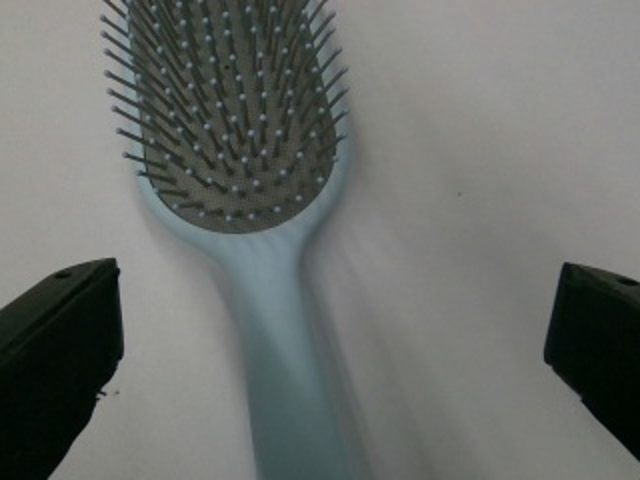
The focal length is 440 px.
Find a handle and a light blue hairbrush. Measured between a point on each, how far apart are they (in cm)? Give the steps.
Handle: at (301, 447), depth: about 13.3 cm
Light blue hairbrush: at (233, 97), depth: about 14.0 cm
Gap across the image: about 11.2 cm
Depth gap = 14.0 - 13.3 = 0.7 cm
Straight-line distance = sqrt(gap across the image^2 + depth gap^2) = sqrt(11.2^2 + 0.7^2) = 11.2 cm
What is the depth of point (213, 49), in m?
0.142
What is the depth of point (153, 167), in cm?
13.8
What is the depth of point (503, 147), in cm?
15.8
